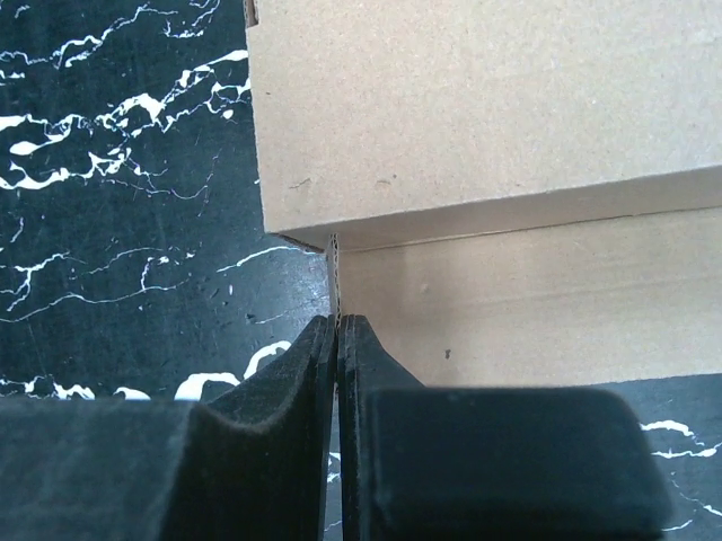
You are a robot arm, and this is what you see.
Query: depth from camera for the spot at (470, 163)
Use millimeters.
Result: Roughly 119 mm
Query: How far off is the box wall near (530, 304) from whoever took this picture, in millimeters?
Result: Roughly 169 mm
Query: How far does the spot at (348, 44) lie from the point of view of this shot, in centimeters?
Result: Roughly 12.3 cm
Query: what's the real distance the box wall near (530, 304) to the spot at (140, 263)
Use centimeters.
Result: Roughly 17.4 cm
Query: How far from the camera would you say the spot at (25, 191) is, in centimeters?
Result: Roughly 22.0 cm
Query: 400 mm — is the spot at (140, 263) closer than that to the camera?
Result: Yes
